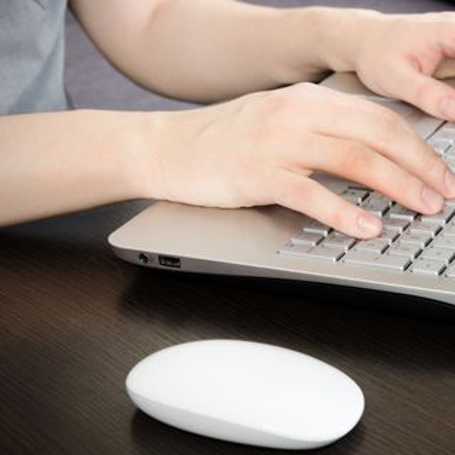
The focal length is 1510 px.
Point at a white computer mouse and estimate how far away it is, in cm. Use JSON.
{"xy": [248, 394], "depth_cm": 69.9}
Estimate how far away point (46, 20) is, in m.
1.15
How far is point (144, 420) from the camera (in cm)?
73.3
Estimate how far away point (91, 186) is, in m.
0.90
